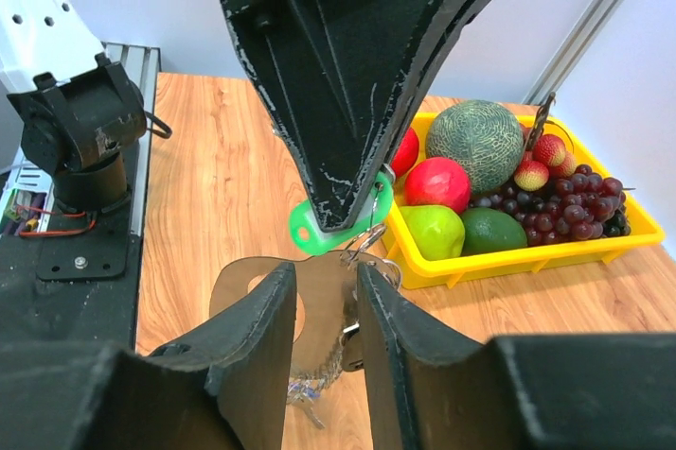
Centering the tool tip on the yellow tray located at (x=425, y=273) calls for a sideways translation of 3.8 in right.
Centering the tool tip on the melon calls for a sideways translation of 6.9 in right.
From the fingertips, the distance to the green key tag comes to 0.5 in.
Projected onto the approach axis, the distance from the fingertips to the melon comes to 12.1 in.
